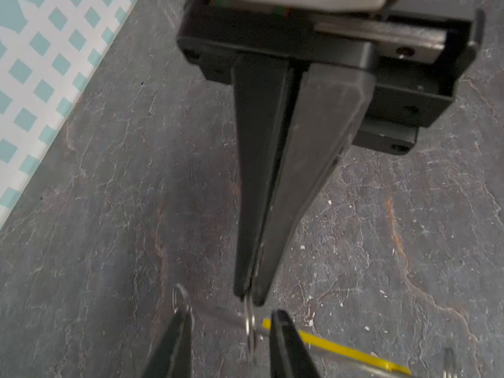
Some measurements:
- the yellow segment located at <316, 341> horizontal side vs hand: Right.
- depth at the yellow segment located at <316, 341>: 284 mm.
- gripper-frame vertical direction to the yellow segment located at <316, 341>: Down.
